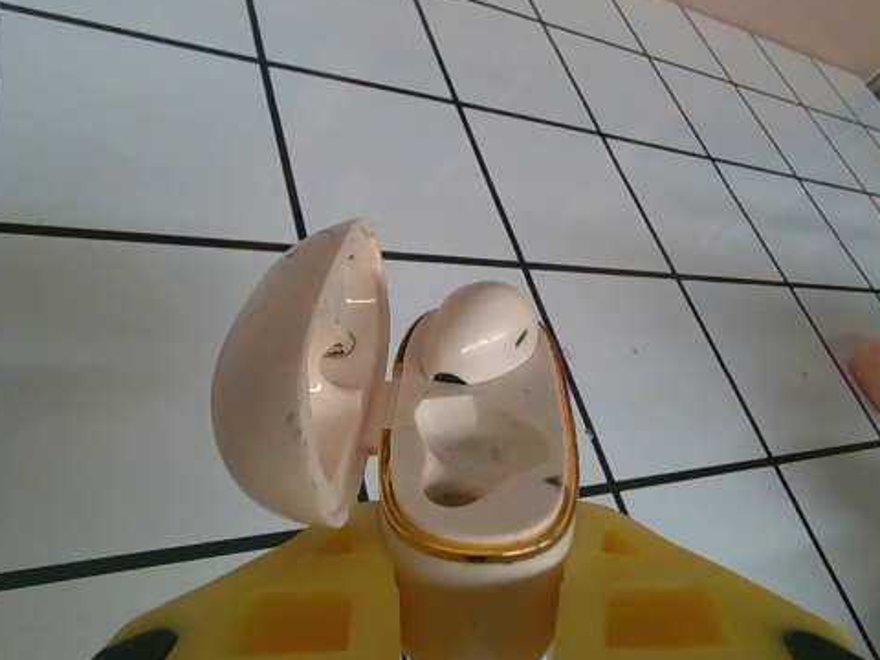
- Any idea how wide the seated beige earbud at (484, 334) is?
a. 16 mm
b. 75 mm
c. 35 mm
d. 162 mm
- a
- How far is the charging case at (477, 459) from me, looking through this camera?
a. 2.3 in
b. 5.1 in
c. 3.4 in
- c
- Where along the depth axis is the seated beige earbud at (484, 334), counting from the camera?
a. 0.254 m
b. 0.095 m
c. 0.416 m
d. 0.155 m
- b
